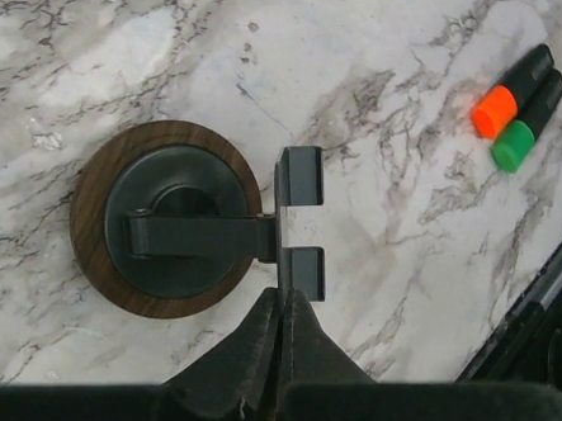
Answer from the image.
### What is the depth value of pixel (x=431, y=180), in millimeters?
339 millimeters.

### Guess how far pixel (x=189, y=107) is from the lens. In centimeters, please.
25.5 centimeters.

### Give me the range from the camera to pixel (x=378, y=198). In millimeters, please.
315 millimeters.

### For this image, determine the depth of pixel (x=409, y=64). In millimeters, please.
331 millimeters.

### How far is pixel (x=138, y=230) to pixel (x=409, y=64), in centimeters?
21.6 centimeters.

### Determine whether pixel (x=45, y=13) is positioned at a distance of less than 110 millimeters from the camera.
No.

